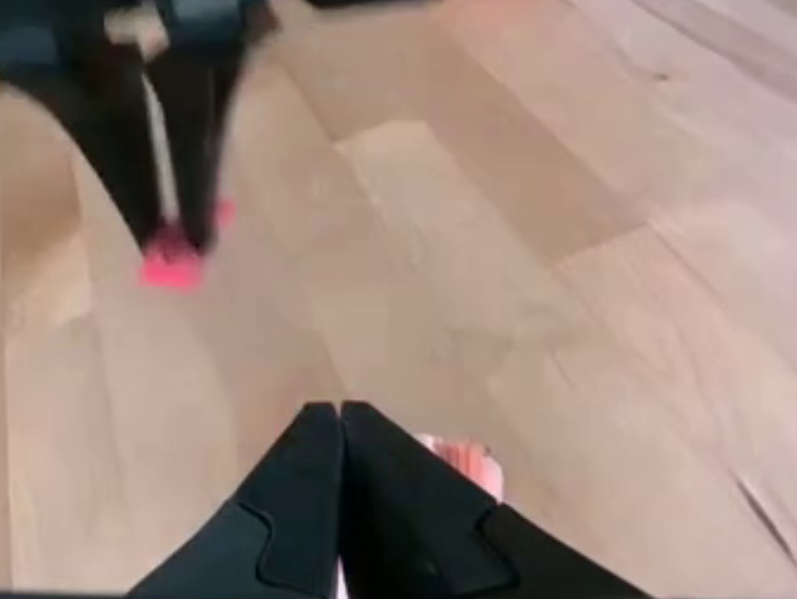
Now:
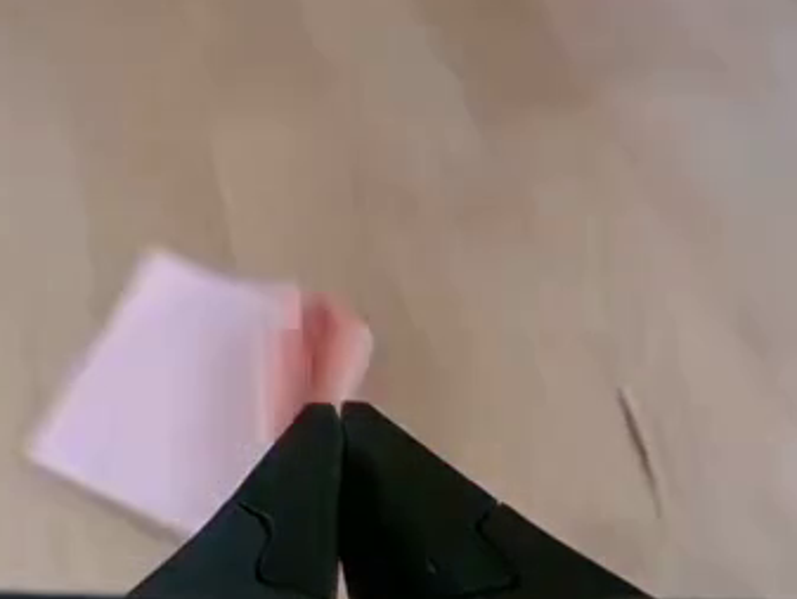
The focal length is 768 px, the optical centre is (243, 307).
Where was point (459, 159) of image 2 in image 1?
[536, 299]
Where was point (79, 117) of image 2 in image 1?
[199, 321]
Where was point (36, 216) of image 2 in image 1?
[182, 412]
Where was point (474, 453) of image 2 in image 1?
[618, 558]
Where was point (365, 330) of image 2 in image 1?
[491, 462]
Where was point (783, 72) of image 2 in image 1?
out of view
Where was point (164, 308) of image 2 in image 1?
hidden
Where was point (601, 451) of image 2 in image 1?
[735, 536]
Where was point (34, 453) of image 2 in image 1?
out of view
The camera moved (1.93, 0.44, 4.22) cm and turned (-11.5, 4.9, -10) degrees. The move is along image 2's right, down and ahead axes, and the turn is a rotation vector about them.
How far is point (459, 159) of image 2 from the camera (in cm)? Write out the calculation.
In image 1: (536, 299)
Lens distortion: small
Corrected for the turn = (536, 299) rotated by (11.5, -4.9, 10) degrees = (477, 191)
Parallax in y = 191 - 159 = 32 px
Pixels from centre = 191 - 307 = -116 px
Depth = (focal length × move down - pixels from centre × move ahead) / parallax = (768 × 0.44 - (-116) × 4.22) / 32 = (337.92 - (-489.52)) / 32 = 827.44 / 32 = 25.9 cm
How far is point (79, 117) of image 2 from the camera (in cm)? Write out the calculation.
In image 1: (199, 321)
Lens distortion: small
Corrected for the turn = (199, 321) rotated by (11.5, -4.9, 10) degrees = (143, 151)
Parallax in x = 143 - 79 = 64 px
Pixels from centre = 143 - 243 = -100 px
Depth = (focal length × move right - pixels from centre × move ahead) / parallax = (768 × 1.93 - (-100) × 4.22) / 64 = (1482.24 - (-422)) / 64 = 1904.24 / 64 = 29.8 cm
